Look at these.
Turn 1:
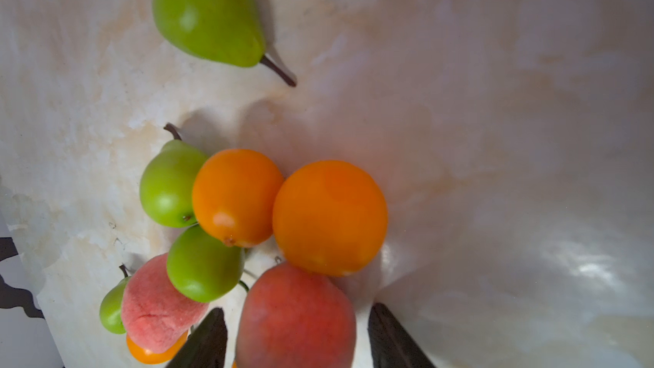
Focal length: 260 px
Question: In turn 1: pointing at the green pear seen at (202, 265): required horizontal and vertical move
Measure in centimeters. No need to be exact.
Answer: 4 centimetres left / 1 centimetre up

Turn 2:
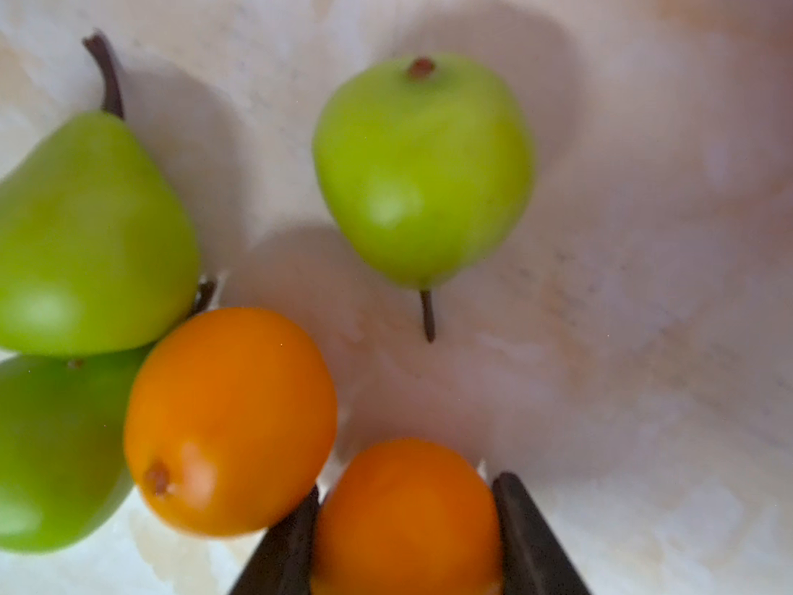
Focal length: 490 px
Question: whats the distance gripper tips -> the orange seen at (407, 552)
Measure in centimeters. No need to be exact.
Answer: 2 centimetres

